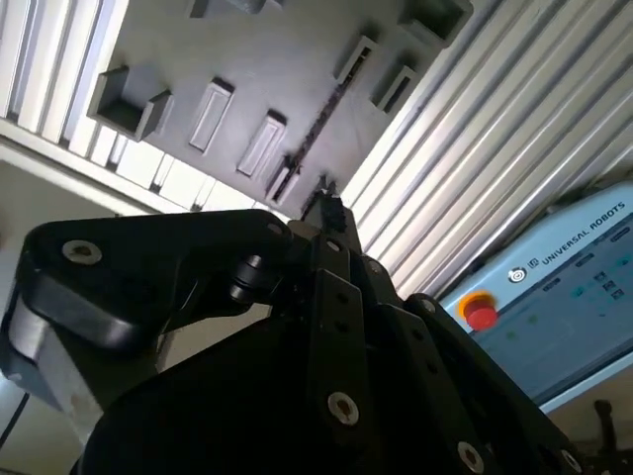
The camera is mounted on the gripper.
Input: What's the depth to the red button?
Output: 14.3 inches.
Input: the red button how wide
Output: 1.1 inches.
